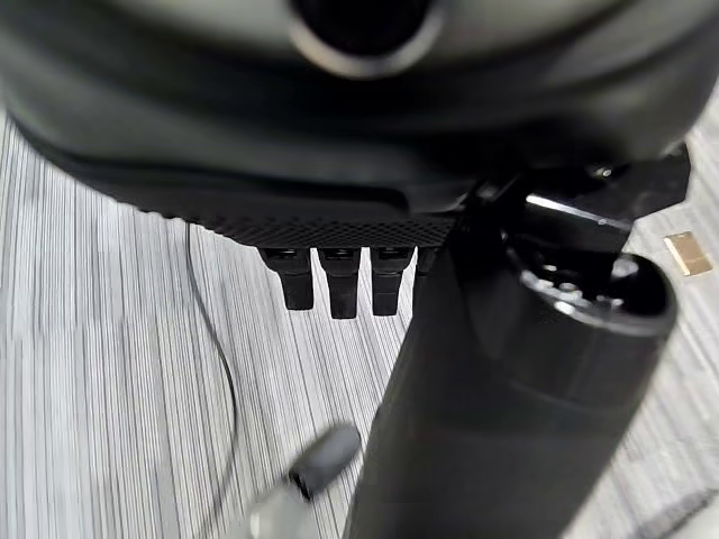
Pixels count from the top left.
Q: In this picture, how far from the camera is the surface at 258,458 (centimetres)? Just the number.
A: 58.6
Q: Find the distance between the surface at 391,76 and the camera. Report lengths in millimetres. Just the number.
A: 44
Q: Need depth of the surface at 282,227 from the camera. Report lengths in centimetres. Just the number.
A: 7.7
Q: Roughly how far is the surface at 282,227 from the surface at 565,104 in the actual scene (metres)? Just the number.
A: 0.057
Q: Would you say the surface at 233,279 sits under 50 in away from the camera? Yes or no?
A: Yes.
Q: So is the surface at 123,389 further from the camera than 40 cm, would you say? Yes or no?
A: Yes.
